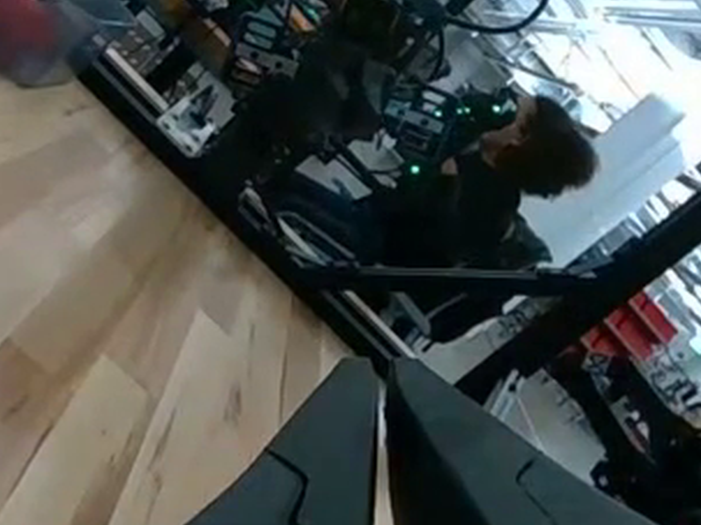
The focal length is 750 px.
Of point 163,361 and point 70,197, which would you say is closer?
point 163,361

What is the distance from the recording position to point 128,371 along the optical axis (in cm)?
42.6

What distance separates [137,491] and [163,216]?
31.8 cm

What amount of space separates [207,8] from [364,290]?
1.115 meters

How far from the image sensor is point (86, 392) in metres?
0.382

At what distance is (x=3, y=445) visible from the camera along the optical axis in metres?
0.309

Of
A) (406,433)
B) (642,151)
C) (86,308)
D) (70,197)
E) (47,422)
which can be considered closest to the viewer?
(406,433)

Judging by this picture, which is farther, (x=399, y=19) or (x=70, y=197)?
(x=399, y=19)

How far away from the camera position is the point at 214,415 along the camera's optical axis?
47.2 cm

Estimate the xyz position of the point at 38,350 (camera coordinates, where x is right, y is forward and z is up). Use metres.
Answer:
(-0.158, 0.372, -0.045)

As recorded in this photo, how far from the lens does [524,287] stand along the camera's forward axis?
2.592ft

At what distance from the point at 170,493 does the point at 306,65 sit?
0.458 metres

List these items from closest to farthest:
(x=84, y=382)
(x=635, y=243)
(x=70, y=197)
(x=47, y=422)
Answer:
(x=47, y=422), (x=84, y=382), (x=70, y=197), (x=635, y=243)

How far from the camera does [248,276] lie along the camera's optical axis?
0.699 metres

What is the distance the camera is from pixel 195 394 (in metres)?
0.471

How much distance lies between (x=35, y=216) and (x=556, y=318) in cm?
54.5

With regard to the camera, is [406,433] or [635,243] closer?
[406,433]

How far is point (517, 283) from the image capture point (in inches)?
31.04

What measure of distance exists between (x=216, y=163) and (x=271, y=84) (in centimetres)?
9.4

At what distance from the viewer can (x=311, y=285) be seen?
77.7 centimetres

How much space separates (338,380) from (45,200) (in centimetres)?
44.4

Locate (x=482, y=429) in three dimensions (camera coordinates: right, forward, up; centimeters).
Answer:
(1.4, 8.2, -1.8)

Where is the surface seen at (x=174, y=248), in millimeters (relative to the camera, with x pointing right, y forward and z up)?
(-143, 604, 11)
